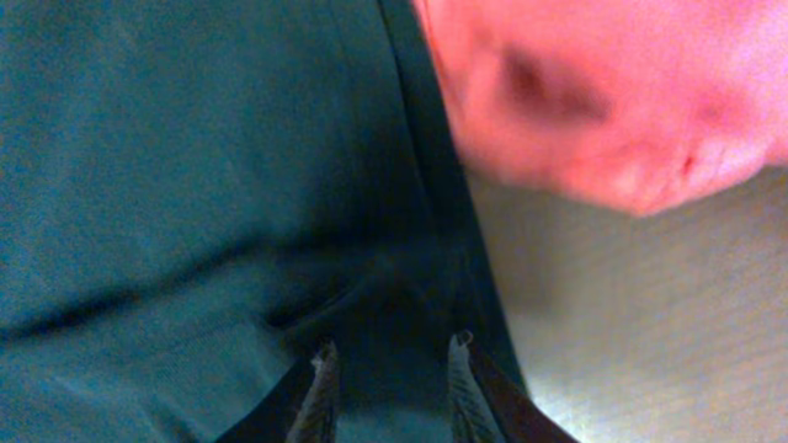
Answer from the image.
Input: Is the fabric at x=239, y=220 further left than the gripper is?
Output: yes
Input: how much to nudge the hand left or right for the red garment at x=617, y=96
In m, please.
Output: Around 0.053 metres to the right.
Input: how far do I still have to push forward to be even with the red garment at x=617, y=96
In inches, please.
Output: Roughly 1.0 inches.
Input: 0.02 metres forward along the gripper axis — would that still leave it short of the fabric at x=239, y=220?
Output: yes
